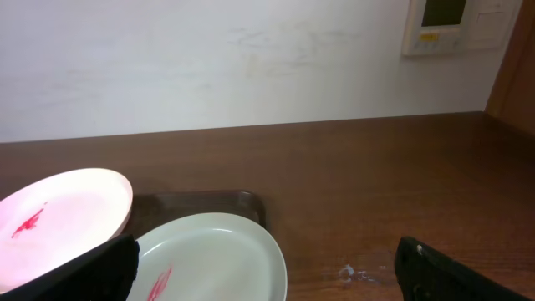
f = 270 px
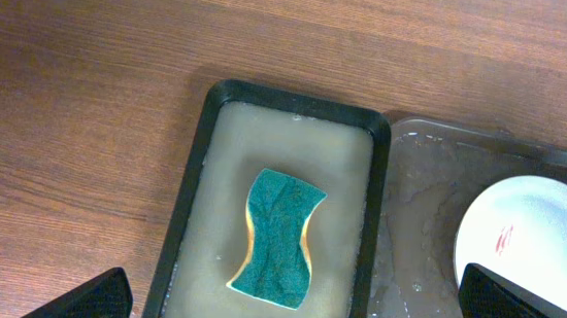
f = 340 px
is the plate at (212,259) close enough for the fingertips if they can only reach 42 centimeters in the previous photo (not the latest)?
Yes
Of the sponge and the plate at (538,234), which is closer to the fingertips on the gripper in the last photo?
The sponge
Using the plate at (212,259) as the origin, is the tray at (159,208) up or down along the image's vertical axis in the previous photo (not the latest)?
Up
